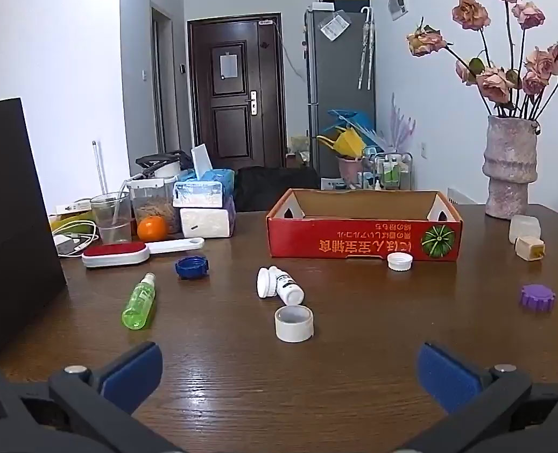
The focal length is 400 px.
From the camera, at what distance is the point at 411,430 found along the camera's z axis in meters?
0.306

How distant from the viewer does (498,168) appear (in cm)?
82.6

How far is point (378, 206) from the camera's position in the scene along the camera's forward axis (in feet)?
2.842

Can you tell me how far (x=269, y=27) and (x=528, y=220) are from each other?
4.760 meters

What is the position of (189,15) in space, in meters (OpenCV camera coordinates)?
(-1.156, -2.711, 4.581)

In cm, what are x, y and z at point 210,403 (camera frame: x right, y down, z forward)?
(-6.8, 17.0, 35.8)

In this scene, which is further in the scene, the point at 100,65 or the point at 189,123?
the point at 189,123

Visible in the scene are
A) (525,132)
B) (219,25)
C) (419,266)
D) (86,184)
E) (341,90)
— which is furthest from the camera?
(219,25)

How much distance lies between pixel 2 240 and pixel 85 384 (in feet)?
1.729

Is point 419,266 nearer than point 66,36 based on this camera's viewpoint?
Yes

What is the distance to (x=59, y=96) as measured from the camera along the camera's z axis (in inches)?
109.14

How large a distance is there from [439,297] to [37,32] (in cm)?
348.3

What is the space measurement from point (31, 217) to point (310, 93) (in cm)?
313.8

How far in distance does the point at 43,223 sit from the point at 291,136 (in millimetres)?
4691

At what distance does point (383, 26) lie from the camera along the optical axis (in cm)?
276.9

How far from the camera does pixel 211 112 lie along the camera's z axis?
5.019 meters

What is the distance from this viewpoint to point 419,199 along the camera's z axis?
84.3 cm

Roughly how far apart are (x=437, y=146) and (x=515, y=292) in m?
1.618

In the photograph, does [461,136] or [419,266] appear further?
[461,136]

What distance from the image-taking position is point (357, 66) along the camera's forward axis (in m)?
3.211

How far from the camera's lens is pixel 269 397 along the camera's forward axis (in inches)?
14.38

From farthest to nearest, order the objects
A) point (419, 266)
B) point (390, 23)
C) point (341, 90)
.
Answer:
1. point (341, 90)
2. point (390, 23)
3. point (419, 266)

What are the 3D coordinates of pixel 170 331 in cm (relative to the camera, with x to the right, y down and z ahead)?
(-13.9, 13.2, 48.9)
